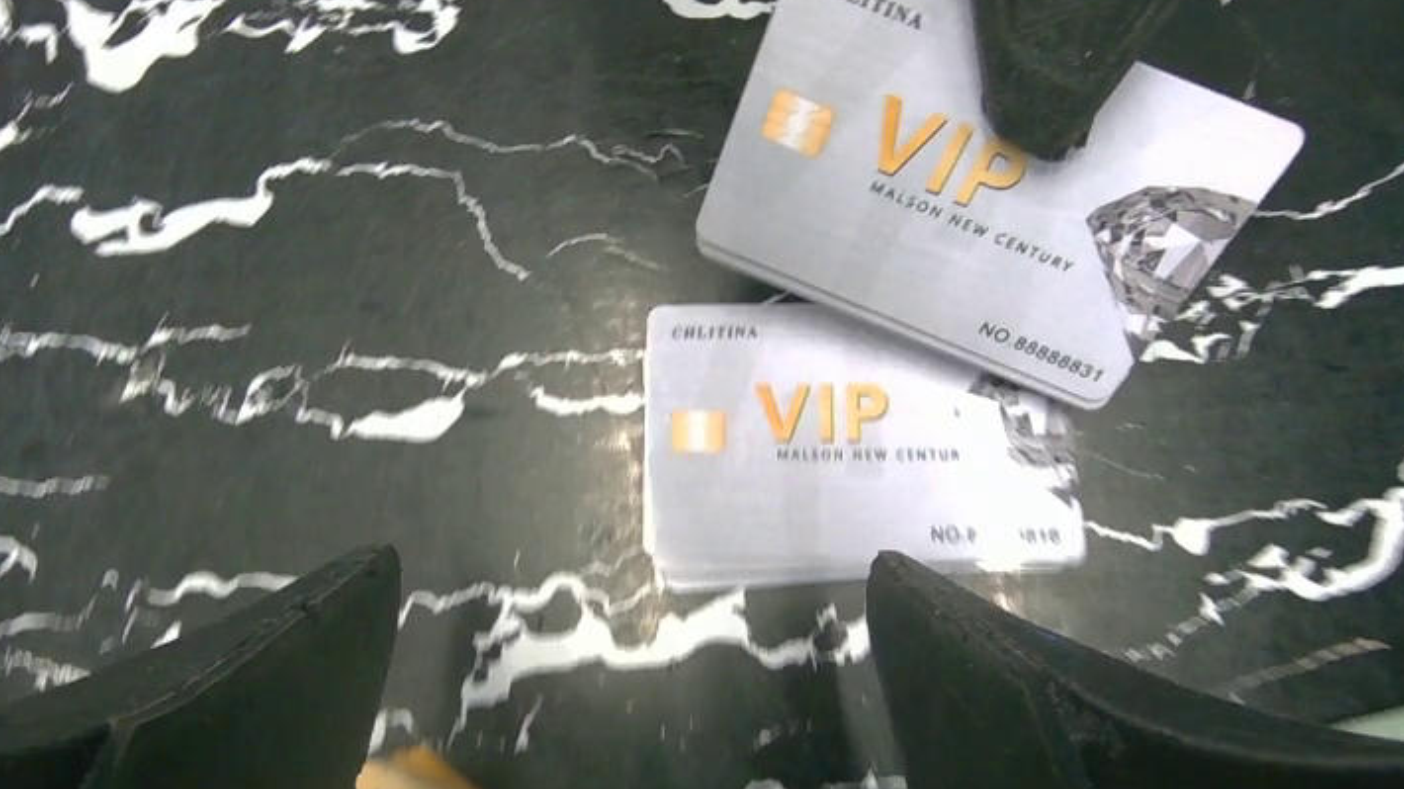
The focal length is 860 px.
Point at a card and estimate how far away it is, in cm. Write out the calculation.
Pixel: (1015, 258)
Endpoints: (747, 87), (1203, 274)
Apparent size = √((1203 - 747)² + (274 - 87)²) = 493 px
Actual size ≈ 8.4 cm
Distance from the camera = focal length · actual size / apparent size = 860 · 8.4 / 493 = 14.7 cm
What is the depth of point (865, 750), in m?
0.172
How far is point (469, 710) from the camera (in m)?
0.182
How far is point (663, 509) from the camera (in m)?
0.177
